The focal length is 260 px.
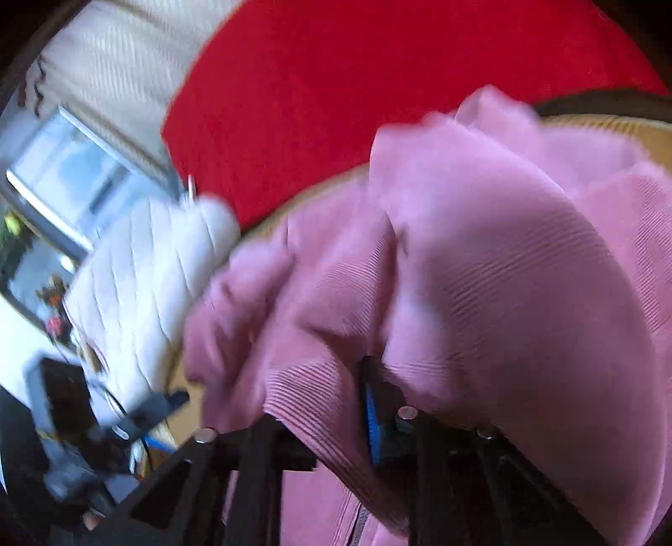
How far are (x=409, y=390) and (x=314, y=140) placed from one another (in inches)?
14.15

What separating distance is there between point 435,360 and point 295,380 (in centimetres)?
6.0

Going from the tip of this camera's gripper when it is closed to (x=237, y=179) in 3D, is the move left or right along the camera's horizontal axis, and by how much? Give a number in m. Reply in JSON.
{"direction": "left", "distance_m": 0.207}

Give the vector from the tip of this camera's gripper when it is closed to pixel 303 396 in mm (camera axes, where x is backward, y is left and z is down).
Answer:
(45, 14, -2)

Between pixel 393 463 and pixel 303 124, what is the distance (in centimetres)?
41.1

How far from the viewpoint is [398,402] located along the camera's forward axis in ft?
0.28

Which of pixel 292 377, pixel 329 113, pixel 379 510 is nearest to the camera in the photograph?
pixel 379 510

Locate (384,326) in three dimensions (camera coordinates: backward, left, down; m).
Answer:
(-0.134, -0.023, 0.016)

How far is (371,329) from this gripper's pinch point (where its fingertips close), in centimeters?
2.4

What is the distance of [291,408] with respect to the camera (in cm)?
8.0

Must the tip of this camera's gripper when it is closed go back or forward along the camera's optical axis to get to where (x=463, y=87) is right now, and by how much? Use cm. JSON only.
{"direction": "forward", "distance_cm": 6.5}

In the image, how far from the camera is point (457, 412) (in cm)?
9.4

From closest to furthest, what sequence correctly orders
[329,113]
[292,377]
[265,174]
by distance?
[292,377], [329,113], [265,174]

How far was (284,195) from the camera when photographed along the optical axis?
1.349ft

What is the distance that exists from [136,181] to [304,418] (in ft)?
4.86

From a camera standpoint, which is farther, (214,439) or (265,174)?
(265,174)

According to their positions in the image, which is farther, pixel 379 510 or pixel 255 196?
pixel 255 196

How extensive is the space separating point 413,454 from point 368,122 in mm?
347

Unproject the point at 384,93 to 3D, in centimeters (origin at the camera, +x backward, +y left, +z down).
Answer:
(-24.6, -5.5, -25.1)

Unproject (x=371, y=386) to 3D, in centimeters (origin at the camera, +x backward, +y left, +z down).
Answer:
(-9.5, -1.2, 3.5)

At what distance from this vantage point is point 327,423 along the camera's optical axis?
0.08 meters

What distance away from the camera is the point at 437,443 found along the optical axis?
63 millimetres

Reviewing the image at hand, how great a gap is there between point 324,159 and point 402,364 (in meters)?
0.33

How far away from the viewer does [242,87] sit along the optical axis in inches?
13.41

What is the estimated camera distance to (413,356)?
0.11 metres

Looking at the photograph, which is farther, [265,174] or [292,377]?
[265,174]

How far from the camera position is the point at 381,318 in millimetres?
135
